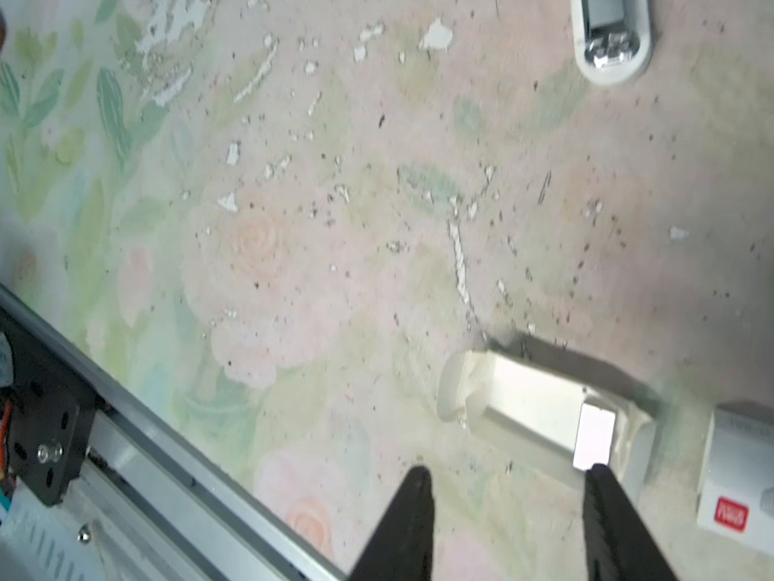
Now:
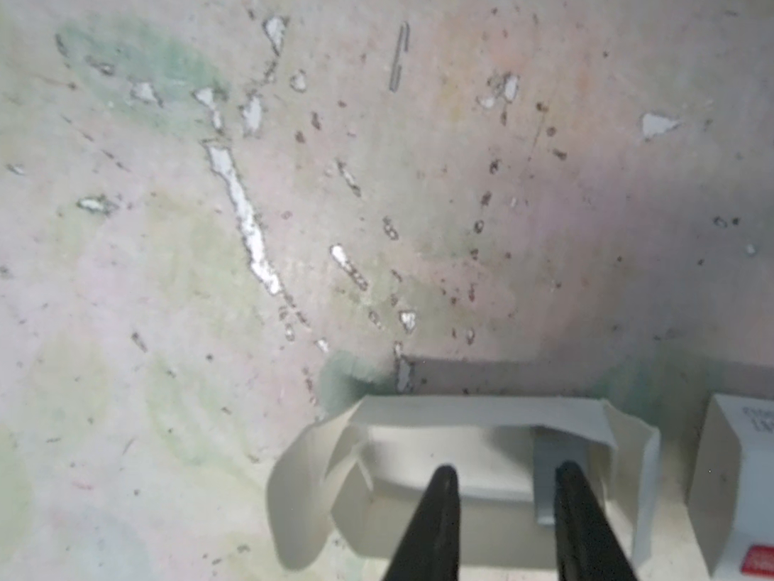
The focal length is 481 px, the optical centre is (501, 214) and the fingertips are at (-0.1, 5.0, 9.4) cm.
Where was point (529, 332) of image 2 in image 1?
[599, 346]
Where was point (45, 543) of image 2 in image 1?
[323, 429]
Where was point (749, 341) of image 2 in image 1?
[739, 376]
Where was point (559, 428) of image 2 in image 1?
[601, 399]
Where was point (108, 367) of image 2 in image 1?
[378, 331]
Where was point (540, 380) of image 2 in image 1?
[603, 377]
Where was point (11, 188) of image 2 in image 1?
[361, 235]
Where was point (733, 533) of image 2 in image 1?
[707, 484]
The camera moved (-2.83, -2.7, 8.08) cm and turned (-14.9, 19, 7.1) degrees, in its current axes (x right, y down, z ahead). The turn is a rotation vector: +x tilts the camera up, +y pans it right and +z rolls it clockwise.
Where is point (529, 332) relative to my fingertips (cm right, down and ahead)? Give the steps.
In image 1: (599, 346)
Lens distortion: small
With the camera's turn undone = (599, 346) rotated by (14.9, -19, -7.1) degrees = (444, 213)
Disparity in y = 213 - 332 = -119 px
Pixels from centre = 213 - 214 = -1 px
Depth = (focal length · move down - pixels from centre · move ahead) / disparity = (481 · (-2.7) - (-1) · 8.08) / (-119) = (-1298.7 - (-8.08)) / (-119) = -1290.62 / (-119) = 10.8 cm
Right of the camera ≈ 0.6 cm
Down from the camera ≈ 2.5 cm
From the fingertips = (right, down, depth) - fingertips = (0.6, 2.5, 10.8) - (-0.1, 5.0, 9.4) = (0.7, -2.5, 1.4) cm
Is that point where the fingertips would close? no
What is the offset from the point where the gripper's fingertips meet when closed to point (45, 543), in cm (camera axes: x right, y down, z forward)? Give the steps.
In image 1: (323, 429)
Lens distortion: small
With the camera's turn undone = (323, 429) rotated by (14.9, -19, -7.1) degrees = (162, 348)
Disparity in y = 348 - 543 = -195 px
Pixels from centre = 348 - 214 = 134 px
Depth = (focal length · move down - pixels from centre · move ahead) / disparity = (481 · (-2.7) - 134 · 8.08) / (-195) = (-1298.7 - 1082.72) / (-195) = -2381.42 / (-195) = 12.2 cm
Right of the camera ≈ -11.7 cm
Down from the camera ≈ 7.8 cm
From the fingertips = (right, down, depth) - fingertips = (-11.7, 7.8, 12.2) - (-0.1, 5.0, 9.4) = (-11.6, 2.8, 2.8) cm
Is that point where the fingertips would close? no
